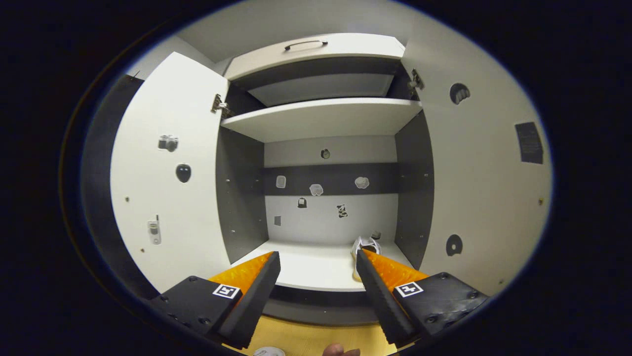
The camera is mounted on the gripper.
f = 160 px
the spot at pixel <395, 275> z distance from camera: 0.08 metres
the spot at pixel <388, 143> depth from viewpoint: 0.53 metres
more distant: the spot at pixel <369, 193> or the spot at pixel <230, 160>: the spot at pixel <369, 193>
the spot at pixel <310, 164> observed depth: 0.59 metres
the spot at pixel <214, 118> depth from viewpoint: 0.30 metres
